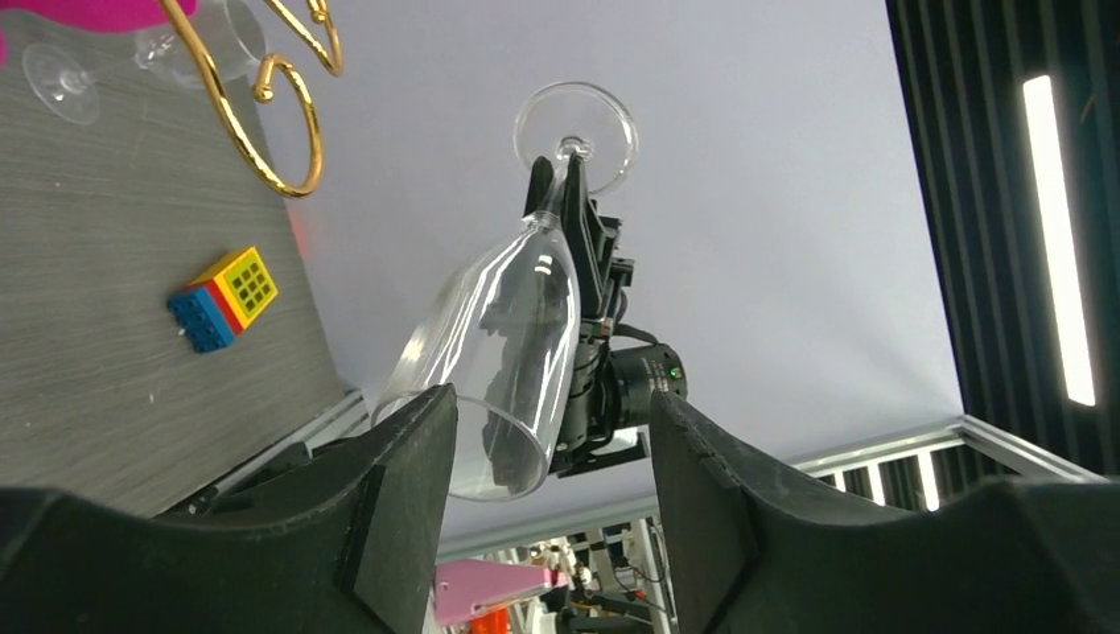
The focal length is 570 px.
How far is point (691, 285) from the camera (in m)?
0.872
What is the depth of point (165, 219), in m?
0.585
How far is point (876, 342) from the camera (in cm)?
87.4
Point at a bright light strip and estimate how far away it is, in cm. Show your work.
Pixel: (1036, 89)
Edge pixels: (1035, 78), (1081, 402)
Apparent size = √((1081 - 1035)² + (402 - 78)²) = 327 px
Actual size ≈ 114.9 cm
Distance from the camera = focal length · actual size / apparent size = 570 · 114.9 / 327 = 200.3 cm
